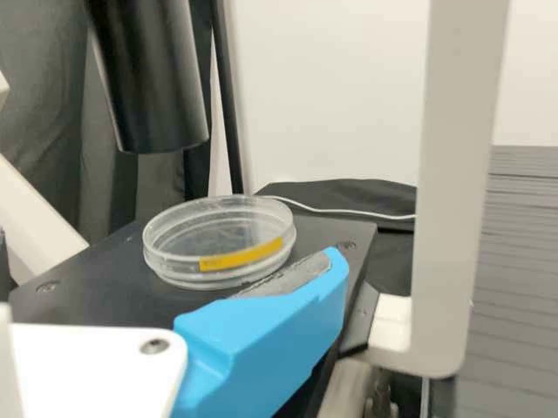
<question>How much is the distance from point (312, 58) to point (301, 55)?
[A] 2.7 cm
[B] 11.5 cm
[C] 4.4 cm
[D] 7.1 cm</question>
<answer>[A] 2.7 cm</answer>
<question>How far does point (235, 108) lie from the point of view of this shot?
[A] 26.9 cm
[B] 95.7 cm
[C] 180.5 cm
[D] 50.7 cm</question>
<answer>[B] 95.7 cm</answer>
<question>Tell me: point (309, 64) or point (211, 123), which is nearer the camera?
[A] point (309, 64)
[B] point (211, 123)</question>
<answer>[A] point (309, 64)</answer>
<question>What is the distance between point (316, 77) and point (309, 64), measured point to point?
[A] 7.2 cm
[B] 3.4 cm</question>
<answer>[B] 3.4 cm</answer>
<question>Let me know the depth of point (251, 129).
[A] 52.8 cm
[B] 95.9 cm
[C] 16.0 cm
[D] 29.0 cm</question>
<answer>[B] 95.9 cm</answer>
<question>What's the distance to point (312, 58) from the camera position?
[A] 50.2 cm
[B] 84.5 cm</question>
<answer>[B] 84.5 cm</answer>
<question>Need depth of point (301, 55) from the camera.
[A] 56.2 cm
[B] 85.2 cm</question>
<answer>[B] 85.2 cm</answer>
